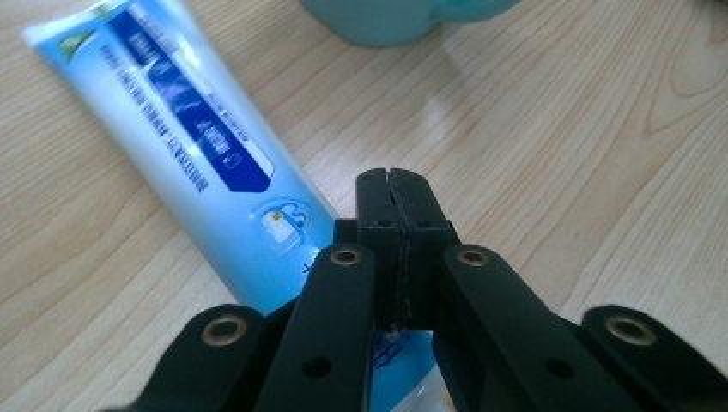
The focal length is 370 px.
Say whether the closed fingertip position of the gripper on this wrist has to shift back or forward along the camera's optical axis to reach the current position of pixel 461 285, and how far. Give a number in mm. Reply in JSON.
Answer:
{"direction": "back", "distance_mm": 40}

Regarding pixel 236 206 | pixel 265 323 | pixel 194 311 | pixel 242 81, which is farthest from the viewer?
pixel 242 81

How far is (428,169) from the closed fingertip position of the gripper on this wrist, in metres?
0.04

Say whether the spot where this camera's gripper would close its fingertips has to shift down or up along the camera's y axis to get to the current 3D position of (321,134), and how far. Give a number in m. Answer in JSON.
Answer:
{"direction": "up", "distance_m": 0.024}

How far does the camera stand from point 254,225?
102mm

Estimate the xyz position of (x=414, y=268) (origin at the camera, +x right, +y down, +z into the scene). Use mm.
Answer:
(11, 14, 83)

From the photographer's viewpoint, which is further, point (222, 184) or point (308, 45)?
point (308, 45)

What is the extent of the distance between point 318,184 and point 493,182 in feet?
0.23

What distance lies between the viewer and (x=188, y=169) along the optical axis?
4.26 inches

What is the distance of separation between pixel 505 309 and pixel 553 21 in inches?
6.74

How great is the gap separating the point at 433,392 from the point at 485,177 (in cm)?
8.2

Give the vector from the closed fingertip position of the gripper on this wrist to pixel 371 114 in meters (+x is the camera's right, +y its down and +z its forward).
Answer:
(-0.002, -0.033, 0.045)

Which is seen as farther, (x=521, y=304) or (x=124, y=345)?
(x=124, y=345)

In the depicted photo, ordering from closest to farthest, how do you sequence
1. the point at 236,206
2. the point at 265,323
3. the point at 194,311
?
the point at 265,323
the point at 236,206
the point at 194,311

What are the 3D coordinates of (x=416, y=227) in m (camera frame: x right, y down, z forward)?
(0.012, 0.005, 0.083)

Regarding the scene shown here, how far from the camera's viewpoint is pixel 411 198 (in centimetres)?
9.7

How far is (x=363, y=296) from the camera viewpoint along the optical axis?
0.212 feet

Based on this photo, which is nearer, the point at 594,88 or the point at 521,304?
the point at 521,304

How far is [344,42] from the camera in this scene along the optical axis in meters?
0.16

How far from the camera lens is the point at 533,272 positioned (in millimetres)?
136

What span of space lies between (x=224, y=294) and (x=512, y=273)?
0.313 ft

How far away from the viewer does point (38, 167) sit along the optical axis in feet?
0.44

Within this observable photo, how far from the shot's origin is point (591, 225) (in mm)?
144

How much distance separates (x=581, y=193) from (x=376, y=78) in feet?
0.32

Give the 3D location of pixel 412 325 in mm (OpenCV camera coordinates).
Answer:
(11, 26, 83)

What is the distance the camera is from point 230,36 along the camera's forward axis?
0.525 ft

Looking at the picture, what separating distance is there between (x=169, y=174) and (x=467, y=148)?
0.357 feet
